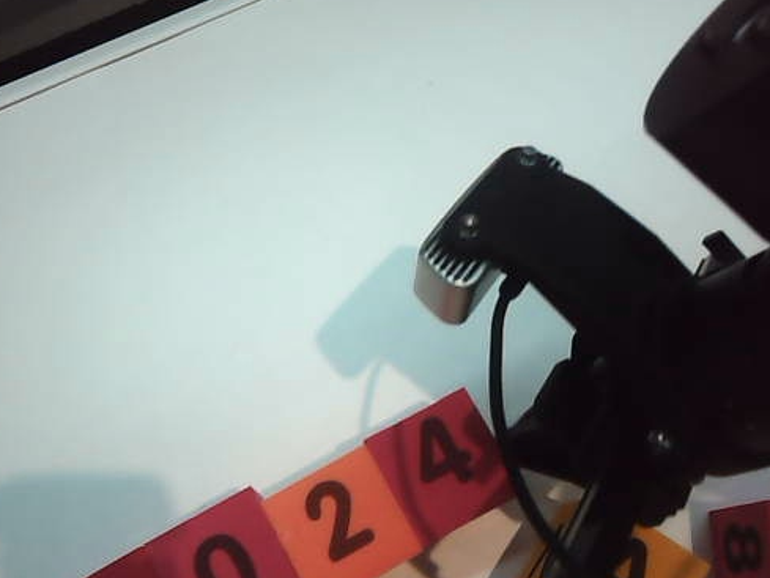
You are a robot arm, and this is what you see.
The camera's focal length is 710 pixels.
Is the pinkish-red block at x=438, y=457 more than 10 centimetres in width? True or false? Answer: false
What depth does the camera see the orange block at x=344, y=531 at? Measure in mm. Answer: roughly 296 millimetres
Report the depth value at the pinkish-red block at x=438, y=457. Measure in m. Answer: roughly 0.304 metres
